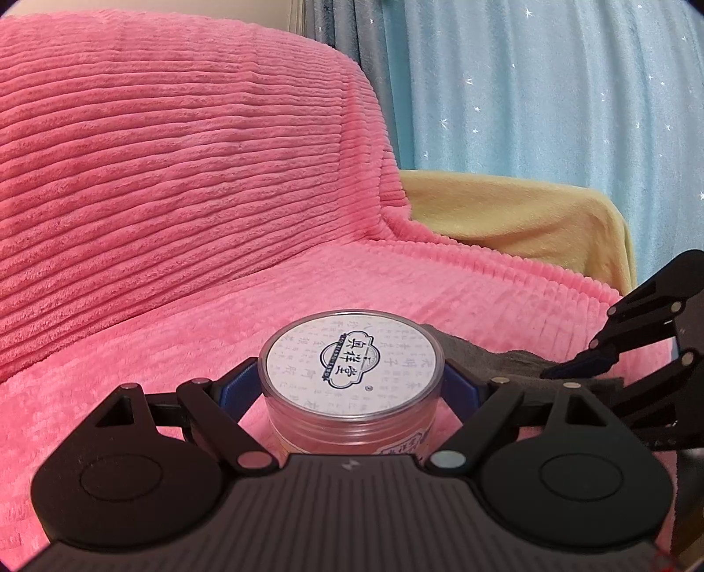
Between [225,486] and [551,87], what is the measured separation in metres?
0.862

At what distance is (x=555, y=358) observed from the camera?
0.273 meters

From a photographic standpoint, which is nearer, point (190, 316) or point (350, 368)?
point (350, 368)

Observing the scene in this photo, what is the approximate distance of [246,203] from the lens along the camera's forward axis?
16.85 inches

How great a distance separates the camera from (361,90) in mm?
614

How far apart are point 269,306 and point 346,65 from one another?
0.535m

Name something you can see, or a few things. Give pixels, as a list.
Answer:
- clear round container (352,379)

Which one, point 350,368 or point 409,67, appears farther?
point 409,67

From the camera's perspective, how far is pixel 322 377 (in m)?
0.129

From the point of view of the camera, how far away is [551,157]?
2.074 feet

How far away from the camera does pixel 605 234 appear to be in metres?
0.454

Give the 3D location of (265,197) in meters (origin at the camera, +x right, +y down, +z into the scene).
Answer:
(-0.133, -0.133, 0.453)

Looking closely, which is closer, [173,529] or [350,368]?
[173,529]

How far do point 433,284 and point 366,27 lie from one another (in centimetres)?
68.5

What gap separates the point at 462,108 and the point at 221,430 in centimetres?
78.8

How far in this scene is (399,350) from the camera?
5.70 inches

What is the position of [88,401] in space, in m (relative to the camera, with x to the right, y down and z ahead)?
(-0.228, 0.094, 0.200)

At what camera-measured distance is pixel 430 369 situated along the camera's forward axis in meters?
0.131
